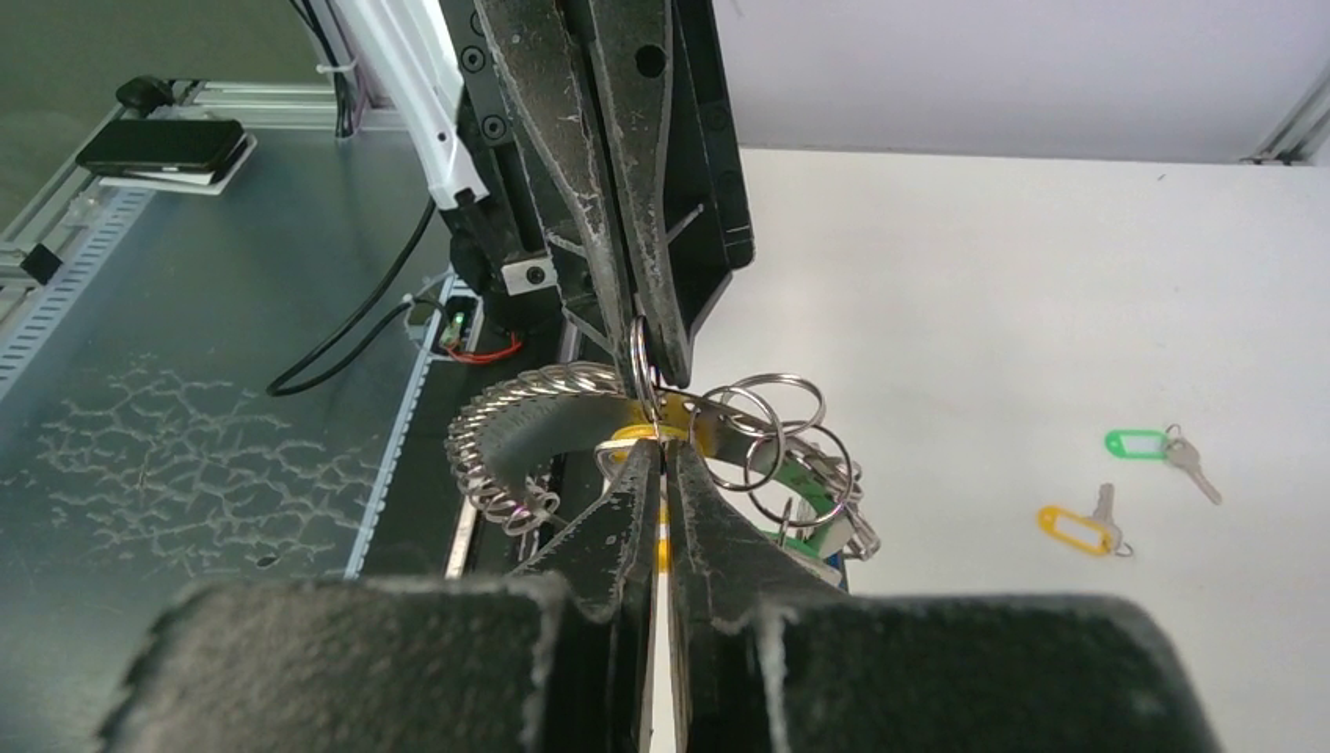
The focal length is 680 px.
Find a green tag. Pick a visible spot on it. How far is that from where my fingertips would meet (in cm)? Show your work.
Where the fingertips would meet: at (662, 455), depth ≈ 14.9 cm
Green tag: at (1133, 443), depth ≈ 50.6 cm
Ahead = object depth − fingertip depth = 50.6 − 14.9 = 35.7 cm
Right of the fingertips ≈ 35.2 cm
Down from the fingertips ≈ 3.3 cm
Total distance = √(ahead² + right² + down²) = √(35.7² + 35.2² + 3.3²) = 50.2 cm
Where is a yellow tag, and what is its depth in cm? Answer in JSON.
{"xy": [1068, 526], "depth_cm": 47.0}
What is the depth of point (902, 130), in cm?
75.7
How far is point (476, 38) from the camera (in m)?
0.18
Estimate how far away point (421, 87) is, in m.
0.41
